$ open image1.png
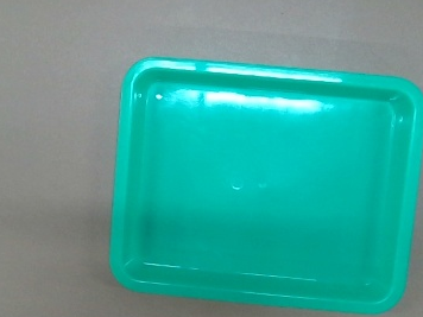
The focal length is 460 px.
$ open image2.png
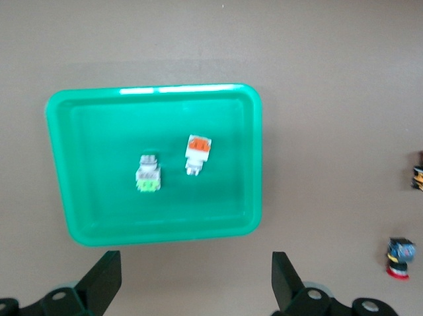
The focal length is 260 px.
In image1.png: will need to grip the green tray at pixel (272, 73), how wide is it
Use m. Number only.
0.330
